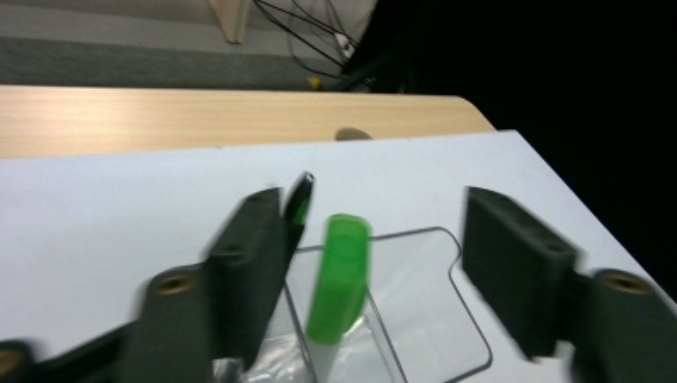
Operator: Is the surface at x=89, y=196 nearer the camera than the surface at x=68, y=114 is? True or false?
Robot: True
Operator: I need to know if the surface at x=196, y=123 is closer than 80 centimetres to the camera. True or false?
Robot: True
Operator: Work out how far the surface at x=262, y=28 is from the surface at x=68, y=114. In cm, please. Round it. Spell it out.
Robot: One hundred seventy-two centimetres
